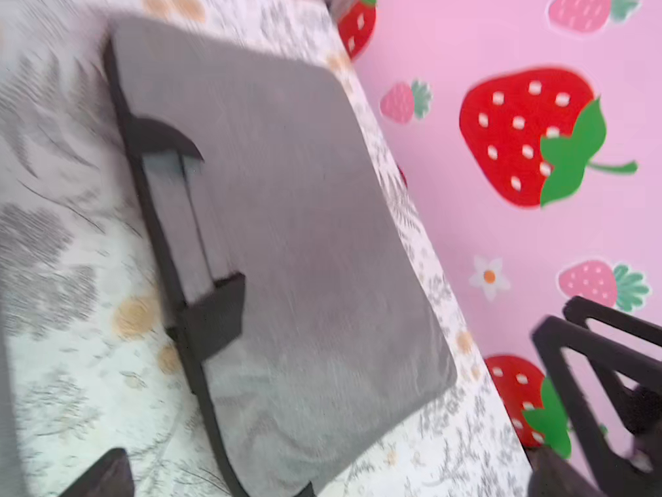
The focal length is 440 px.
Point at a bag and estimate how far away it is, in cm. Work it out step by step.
Position in the image: (288, 244)
Endpoints: (191, 31), (354, 461)
Size in the image = √((354 − 191)² + (461 − 31)²) = 460 px
True size ≈ 38.9 cm
Depth = focal length × true size ÷ size in the image = 440 × 38.9 ÷ 460 = 37.2 cm
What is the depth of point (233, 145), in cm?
39.8
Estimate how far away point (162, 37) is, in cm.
39.7
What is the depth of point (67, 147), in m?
0.34
